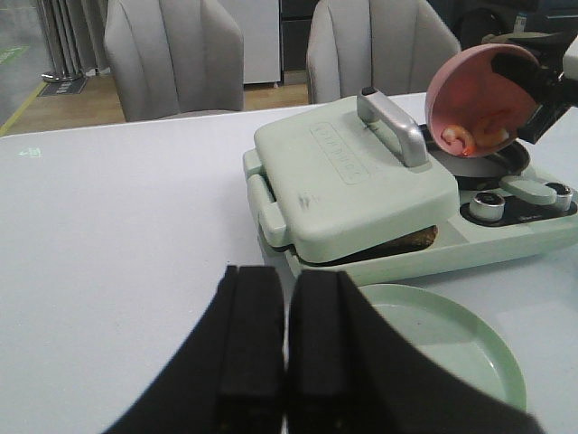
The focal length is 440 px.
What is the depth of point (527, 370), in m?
0.384
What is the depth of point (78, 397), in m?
0.370
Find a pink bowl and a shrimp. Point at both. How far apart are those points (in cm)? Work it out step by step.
Pink bowl: pixel (468, 94), depth: about 50.4 cm
Shrimp: pixel (456, 136), depth: about 51.7 cm
Gap in the image plane: about 4.6 cm
Depth gap = 51.7 - 50.4 = 1.3 cm
Distance = sqrt(gap in the image plane^2 + depth gap^2) = sqrt(4.6^2 + 1.3^2) = 4.8 cm
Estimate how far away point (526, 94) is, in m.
0.480
